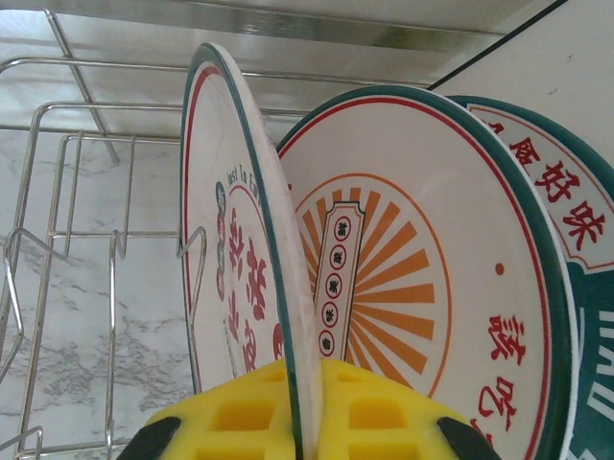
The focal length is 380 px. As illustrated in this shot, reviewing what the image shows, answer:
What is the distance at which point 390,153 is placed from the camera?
0.457 feet

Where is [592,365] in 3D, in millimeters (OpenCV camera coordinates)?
(83, 39, 109)

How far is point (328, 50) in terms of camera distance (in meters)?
0.194

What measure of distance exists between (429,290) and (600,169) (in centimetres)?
6.1

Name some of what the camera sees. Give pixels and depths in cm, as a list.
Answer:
- orange-sunburst plate (413, 288): 13.2 cm

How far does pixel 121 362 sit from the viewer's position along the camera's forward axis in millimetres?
219

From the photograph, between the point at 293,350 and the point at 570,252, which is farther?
the point at 570,252

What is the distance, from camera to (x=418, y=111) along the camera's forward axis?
125 millimetres

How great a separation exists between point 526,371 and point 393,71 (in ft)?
0.563

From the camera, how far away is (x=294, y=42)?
0.188m

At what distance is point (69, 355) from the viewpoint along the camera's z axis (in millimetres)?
215

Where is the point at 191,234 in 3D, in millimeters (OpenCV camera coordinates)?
(-61, 1, 198)

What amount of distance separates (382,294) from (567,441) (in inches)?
2.82

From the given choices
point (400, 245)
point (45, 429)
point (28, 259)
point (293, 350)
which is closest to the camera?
point (293, 350)

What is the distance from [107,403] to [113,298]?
0.194ft

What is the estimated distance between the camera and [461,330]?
0.114 meters

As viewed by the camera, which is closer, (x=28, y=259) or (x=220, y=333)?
(x=220, y=333)

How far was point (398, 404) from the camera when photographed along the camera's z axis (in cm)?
6.8
